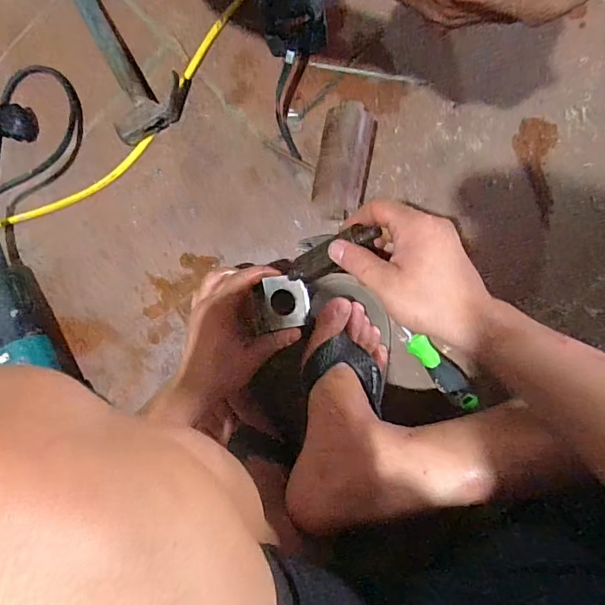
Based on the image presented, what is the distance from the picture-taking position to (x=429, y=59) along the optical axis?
0.565m

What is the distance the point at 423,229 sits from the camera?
0.361 metres

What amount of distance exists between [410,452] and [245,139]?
0.436m

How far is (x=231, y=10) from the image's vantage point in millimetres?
594

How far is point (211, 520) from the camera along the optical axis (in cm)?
18.9

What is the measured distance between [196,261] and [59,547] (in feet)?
1.615

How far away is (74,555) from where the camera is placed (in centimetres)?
13.7

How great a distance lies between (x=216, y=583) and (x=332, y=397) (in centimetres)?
29.3

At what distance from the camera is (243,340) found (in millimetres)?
485

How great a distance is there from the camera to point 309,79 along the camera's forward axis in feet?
1.911

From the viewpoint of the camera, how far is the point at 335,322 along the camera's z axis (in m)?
0.505

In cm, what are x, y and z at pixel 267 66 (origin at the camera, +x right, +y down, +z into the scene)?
(-4.6, -31.1, 59.5)

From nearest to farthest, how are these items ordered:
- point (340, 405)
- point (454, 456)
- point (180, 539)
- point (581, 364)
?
point (180, 539) → point (581, 364) → point (454, 456) → point (340, 405)

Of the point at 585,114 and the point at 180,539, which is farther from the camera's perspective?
the point at 585,114

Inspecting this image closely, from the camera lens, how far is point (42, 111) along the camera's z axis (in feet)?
2.051

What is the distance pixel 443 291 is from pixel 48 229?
549mm

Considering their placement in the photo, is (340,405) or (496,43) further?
(496,43)

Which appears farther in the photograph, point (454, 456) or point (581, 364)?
point (454, 456)

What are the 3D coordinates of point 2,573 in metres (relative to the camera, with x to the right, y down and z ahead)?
(-0.082, 0.074, 0.124)

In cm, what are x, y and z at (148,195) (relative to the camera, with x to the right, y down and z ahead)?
(-20.7, -14.4, 60.9)

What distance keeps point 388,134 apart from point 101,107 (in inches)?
15.60

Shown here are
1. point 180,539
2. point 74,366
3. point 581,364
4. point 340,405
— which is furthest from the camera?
point 74,366

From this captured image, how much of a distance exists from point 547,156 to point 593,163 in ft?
0.169
